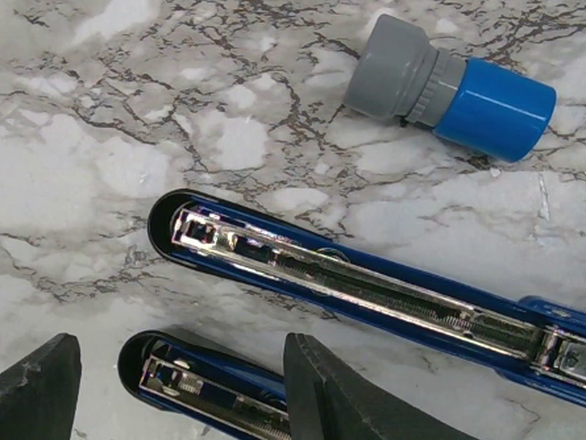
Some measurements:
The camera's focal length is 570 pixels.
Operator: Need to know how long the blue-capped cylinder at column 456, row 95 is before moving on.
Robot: 6.3 centimeters
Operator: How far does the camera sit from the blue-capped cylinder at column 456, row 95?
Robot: 18.6 centimeters
